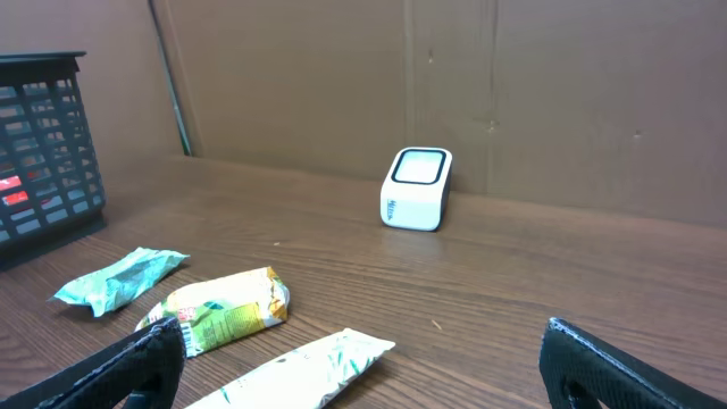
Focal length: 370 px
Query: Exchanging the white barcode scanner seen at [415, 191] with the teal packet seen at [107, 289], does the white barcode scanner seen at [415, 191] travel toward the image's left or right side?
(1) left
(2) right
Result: (1) left
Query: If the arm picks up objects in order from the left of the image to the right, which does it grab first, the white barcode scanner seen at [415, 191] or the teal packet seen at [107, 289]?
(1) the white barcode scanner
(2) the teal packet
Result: (2) the teal packet
